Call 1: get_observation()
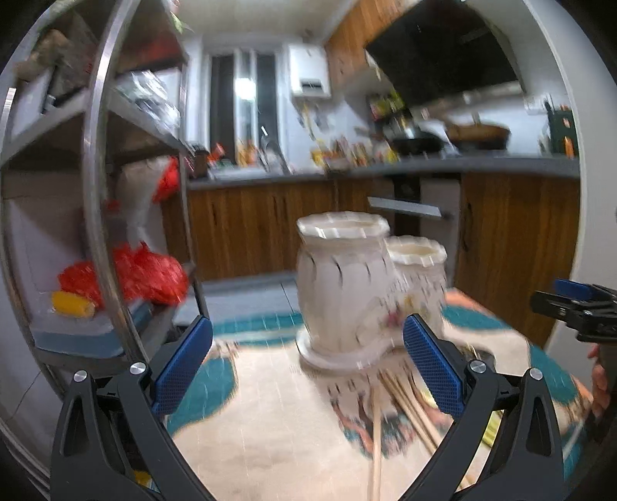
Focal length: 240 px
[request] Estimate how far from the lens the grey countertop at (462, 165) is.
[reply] 55.1 cm
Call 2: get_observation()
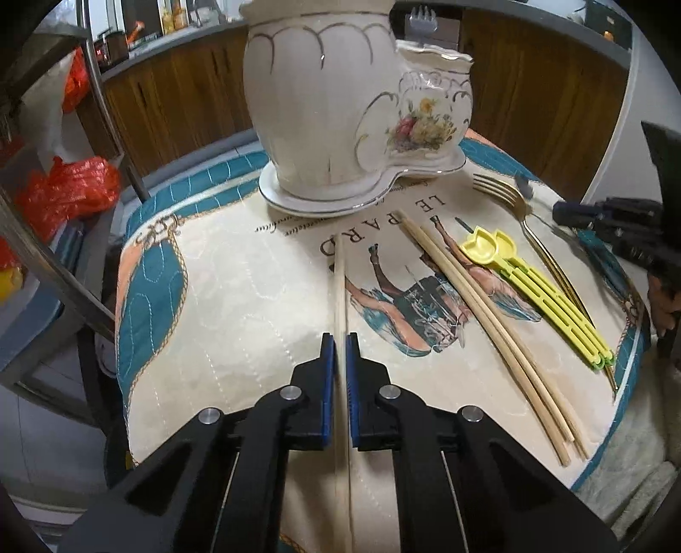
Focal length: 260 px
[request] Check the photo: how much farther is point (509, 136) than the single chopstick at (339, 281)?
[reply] 30.4 cm
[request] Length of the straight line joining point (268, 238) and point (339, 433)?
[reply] 12.8 cm
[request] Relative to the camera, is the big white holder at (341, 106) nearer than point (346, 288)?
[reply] yes
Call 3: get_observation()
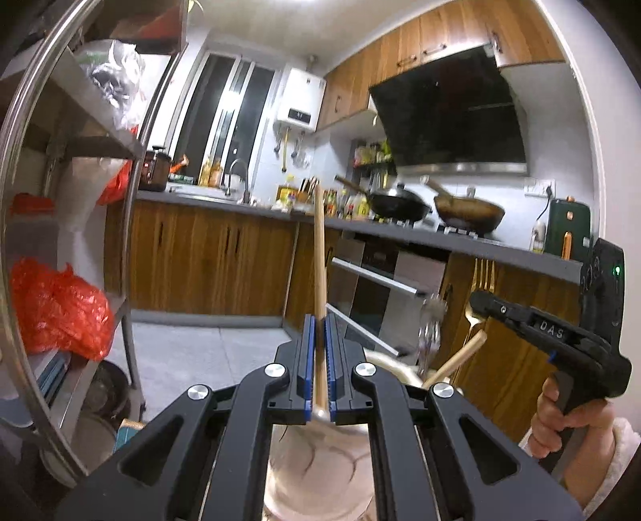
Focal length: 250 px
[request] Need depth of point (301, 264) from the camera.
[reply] 146.6 cm
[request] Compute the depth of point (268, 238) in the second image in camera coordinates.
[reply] 17.2 cm
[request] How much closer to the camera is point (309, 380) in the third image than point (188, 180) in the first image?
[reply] 132.5 cm
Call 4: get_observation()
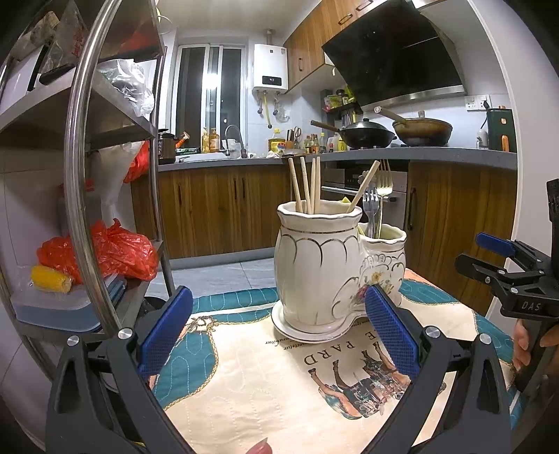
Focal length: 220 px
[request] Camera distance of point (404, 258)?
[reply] 22.6 cm
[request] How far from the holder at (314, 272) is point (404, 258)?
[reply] 12.8 cm
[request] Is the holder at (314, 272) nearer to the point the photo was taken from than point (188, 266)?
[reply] yes
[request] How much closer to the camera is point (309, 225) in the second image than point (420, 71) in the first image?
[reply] 76.8 cm
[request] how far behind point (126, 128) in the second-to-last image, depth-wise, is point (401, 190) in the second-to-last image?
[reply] 84.3 cm
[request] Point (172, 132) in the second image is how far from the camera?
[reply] 102.1 cm
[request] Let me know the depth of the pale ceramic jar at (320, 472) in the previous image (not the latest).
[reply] 9.6 cm
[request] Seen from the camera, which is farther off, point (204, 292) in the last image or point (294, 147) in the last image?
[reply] point (294, 147) in the last image
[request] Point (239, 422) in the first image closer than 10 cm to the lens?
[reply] no
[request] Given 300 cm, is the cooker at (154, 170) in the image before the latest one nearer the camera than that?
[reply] yes
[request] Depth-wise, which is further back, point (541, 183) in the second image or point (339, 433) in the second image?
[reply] point (541, 183) in the second image
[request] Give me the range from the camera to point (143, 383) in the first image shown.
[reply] 5.6 cm
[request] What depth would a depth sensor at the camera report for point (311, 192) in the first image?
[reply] 155.9 cm
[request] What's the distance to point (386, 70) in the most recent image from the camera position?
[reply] 93.0 cm
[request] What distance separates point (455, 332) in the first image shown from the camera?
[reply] 26.2 cm
